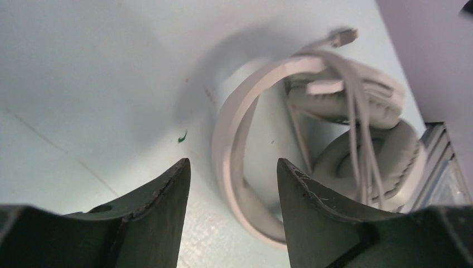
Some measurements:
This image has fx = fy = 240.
1. If I pad the canvas so the grey ear cushion seen at [395, 140] ends up centred, which side needs the extra padding, right or left?
a: right
b: left
a: right
2. To centre the grey ear cushion seen at [395, 140] in the frame, would a right or left pan of the camera help?
a: right
b: left
a: right
